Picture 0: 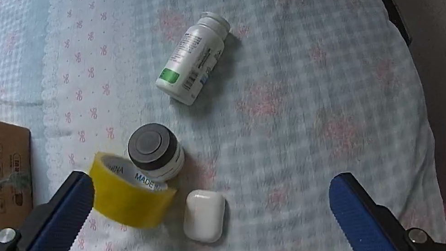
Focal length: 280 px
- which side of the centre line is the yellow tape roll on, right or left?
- Left.
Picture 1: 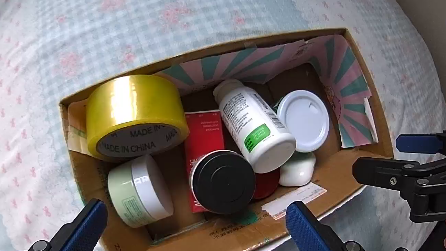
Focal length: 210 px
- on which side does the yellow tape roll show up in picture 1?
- Left.
